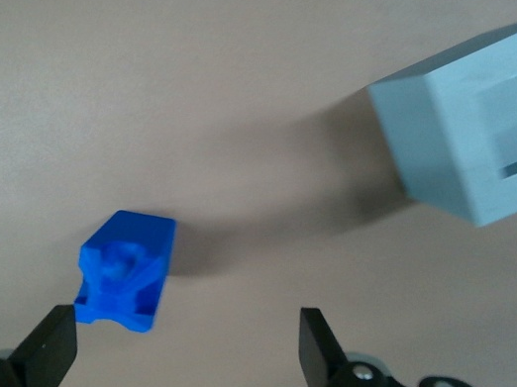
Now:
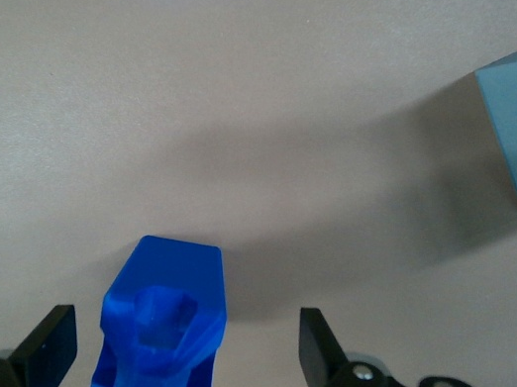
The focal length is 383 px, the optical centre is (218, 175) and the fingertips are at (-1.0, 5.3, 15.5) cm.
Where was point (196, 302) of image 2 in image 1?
[146, 251]
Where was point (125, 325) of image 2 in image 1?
[94, 264]
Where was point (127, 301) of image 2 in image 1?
[96, 248]
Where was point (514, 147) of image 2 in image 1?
[398, 146]
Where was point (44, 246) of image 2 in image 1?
[41, 219]
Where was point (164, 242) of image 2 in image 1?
[132, 215]
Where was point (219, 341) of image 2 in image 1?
[160, 278]
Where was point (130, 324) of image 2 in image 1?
[98, 264]
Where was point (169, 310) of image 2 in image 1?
[127, 257]
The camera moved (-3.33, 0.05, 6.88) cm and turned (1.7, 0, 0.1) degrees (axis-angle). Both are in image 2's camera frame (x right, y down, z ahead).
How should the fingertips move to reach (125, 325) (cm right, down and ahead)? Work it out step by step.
Same point in image 1: (94, 264)
Lens distortion: small
Corrected for the turn = (94, 264) rotated by (-1.7, 0, -0.1) degrees = (93, 276)
Disparity in y = 276 - 325 = -49 px
Pixels from centre = 276 - 175 = 101 px
Depth = (focal length * move down - pixels from centre * move ahead) / disparity = (383 * 0.05 - 101 * 6.88) / (-49) = (19.15 - 694.88) / (-49) = -675.73 / (-49) = 13.8 cm
Right of the camera = (x - centre x) * depth / focal length = (125 - 218) * 13.8 / 383 = -3.4 cm
Down from the camera = (y - centre y) * depth / focal length = (325 - 175) * 13.8 / 383 = 5.4 cm
Offset = (right, down, depth) - fingertips = (-3.4, 5.4, 13.8) - (-1.0, 5.3, 15.5) = (-2.4, 0.1, -1.7) cm
Is that point where the fingertips would close? maybe
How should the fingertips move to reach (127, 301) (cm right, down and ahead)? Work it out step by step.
Same point in image 1: (96, 248)
Lens distortion: small
Corrected for the turn = (96, 248) rotated by (-1.7, 0, -0.1) degrees = (95, 260)
Disparity in y = 260 - 301 = -41 px
Pixels from centre = 260 - 175 = 85 px
Depth = (focal length * move down - pixels from centre * move ahead) / disparity = (383 * 0.05 - 85 * 6.88) / (-41) = (19.15 - 584.8) / (-41) = -565.65 / (-41) = 13.8 cm
Right of the camera = (x - centre x) * depth / focal length = (127 - 218) * 13.8 / 383 = -3.3 cm
Down from the camera = (y - centre y) * depth / focal length = (301 - 175) * 13.8 / 383 = 4.5 cm
Offset = (right, down, depth) - fingertips = (-3.3, 4.5, 13.8) - (-1.0, 5.3, 15.5) = (-2.3, -0.8, -1.7) cm
Is that point where the fingertips would close? maybe
